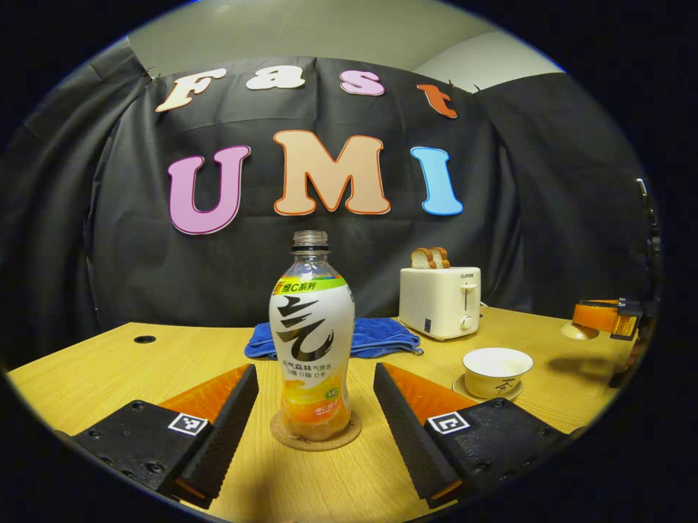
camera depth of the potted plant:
potted plant not visible
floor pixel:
not in the image
direct distance the surface at (488, 167)–the open teacup at (496, 366):
93.2 cm
measured depth of the blue cloth:
44.0 cm
distance from camera to the toaster:
45.3 cm
